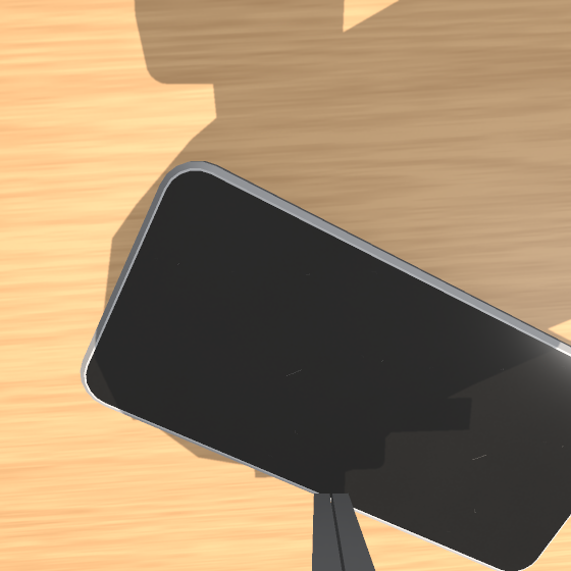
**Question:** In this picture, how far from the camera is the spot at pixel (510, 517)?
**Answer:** 0.144 meters

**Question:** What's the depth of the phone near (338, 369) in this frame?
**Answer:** 0.130 meters

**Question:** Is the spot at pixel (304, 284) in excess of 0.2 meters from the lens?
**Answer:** No

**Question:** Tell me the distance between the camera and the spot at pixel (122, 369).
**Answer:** 0.129 meters

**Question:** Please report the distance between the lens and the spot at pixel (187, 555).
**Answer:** 0.154 meters

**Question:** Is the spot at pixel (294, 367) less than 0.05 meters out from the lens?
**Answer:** No

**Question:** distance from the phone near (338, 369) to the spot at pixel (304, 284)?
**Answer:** 0.024 meters

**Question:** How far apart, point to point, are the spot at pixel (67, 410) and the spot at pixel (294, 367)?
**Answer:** 0.064 meters

